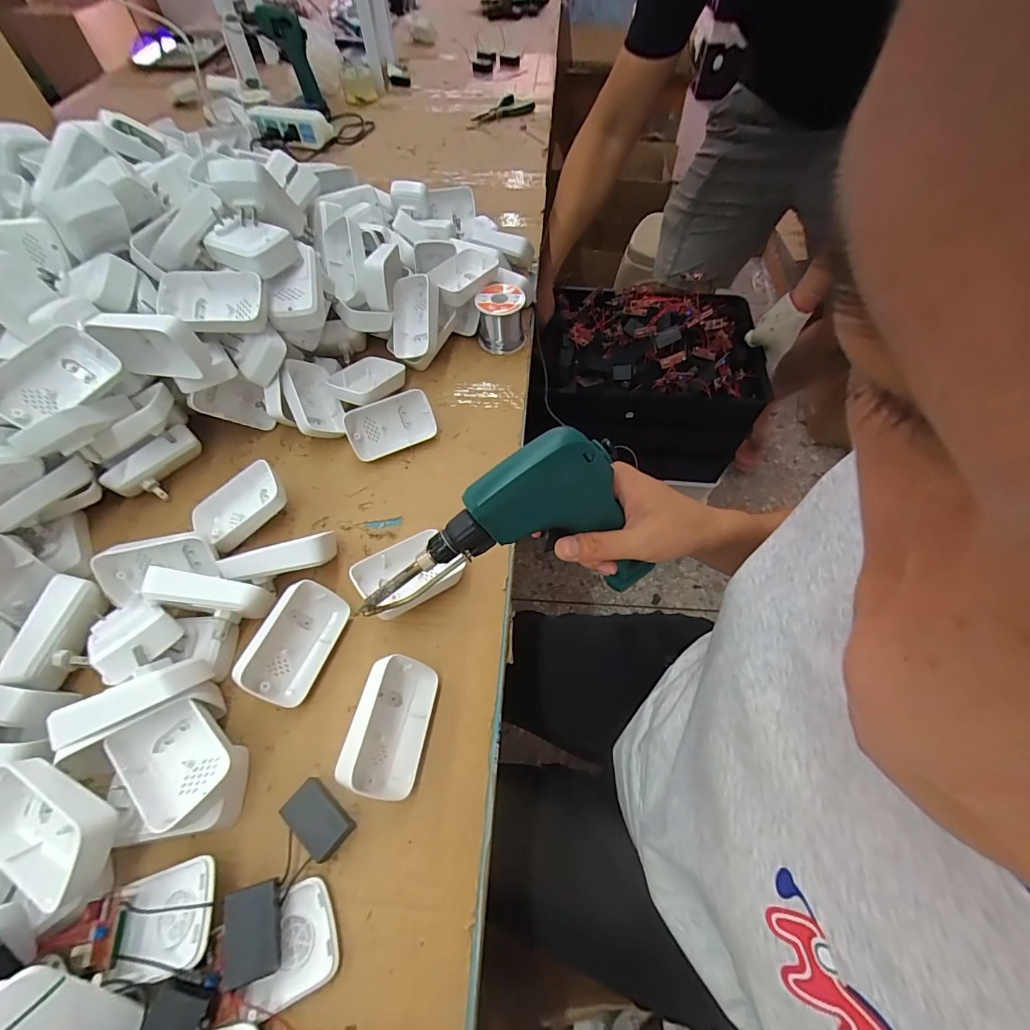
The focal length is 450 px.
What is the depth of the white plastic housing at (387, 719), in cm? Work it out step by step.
Edges: (413, 659), (367, 798)
Physical size ≈ 11.4 cm
Apparent size = sqrt((413 - 367)^2 + (798 - 659)^2) = 146 px
Distance = focal length * physical size / apparent size = 450 * 11.4 / 146 = 35.1 cm
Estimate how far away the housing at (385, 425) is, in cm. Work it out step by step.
Edges: (347, 440), (432, 409)
Physical size ≈ 10.3 cm
Apparent size = sqrt((432 - 347)^2 + (440 - 409)^2) = 90 px
Distance = focal length * physical size / apparent size = 450 * 10.3 / 90 = 51.5 cm
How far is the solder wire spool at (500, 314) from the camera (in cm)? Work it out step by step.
Edges: (500, 282), (500, 355)
Physical size ≈ 10.0 cm
Apparent size = 355 - 282 = 73 px
Distance = focal length * physical size / apparent size = 450 * 10.0 / 73 = 61.6 cm
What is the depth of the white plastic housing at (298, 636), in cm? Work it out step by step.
Edges: (328, 589), (259, 699)
Physical size ≈ 11.2 cm
Apparent size = sqrt((328 - 259)^2 + (699 - 589)^2) = 130 px
Distance = focal length * physical size / apparent size = 450 * 11.2 / 130 = 38.8 cm
